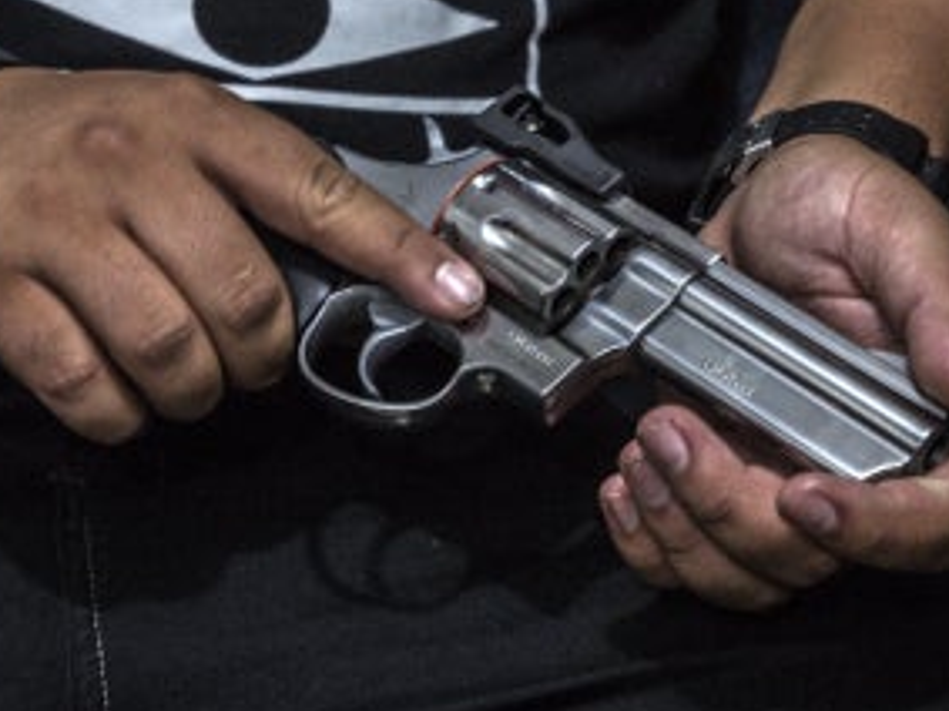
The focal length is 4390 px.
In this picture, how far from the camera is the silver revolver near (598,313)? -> 1275 mm
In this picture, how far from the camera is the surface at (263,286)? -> 1256 mm
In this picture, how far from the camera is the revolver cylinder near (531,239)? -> 1279 mm
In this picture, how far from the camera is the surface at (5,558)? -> 1328 mm
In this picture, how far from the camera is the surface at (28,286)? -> 1273 mm
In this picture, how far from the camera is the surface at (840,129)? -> 1346 mm
